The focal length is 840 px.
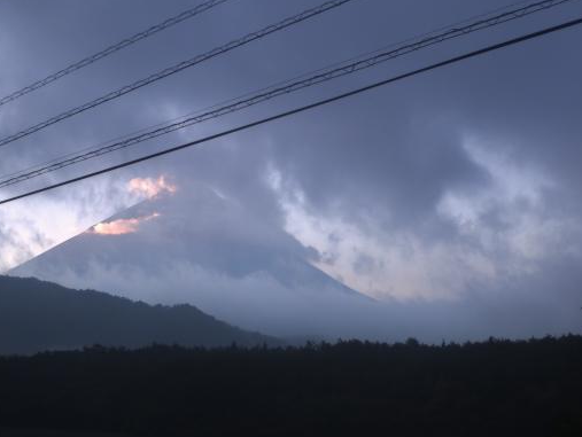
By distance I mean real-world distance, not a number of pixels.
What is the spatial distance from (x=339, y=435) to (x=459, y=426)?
11589 mm

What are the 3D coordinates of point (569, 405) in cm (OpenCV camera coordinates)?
(2226, 1493, 6652)

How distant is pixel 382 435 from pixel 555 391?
15686 millimetres

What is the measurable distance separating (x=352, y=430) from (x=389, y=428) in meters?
3.63

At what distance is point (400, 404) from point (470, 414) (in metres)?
7.82

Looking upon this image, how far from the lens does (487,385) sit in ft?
255

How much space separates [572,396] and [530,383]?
5.65m

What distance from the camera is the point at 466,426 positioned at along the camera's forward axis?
73.3m

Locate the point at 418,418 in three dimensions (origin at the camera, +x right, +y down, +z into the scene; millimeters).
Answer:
(11738, 18392, 77013)

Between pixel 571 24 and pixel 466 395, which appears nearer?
pixel 571 24

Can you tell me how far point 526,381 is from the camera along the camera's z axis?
7691 centimetres

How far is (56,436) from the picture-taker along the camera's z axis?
7893 cm

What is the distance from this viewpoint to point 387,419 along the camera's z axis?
78.0 m

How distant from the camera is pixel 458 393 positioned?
76.9m

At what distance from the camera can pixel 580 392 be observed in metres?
70.7

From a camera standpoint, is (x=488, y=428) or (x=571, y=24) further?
(x=488, y=428)

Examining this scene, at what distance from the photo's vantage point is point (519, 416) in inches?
2862

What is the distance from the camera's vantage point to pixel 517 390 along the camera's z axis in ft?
249

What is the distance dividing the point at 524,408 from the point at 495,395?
11.8 feet

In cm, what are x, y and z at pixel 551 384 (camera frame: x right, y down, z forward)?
(2312, 1477, 7401)
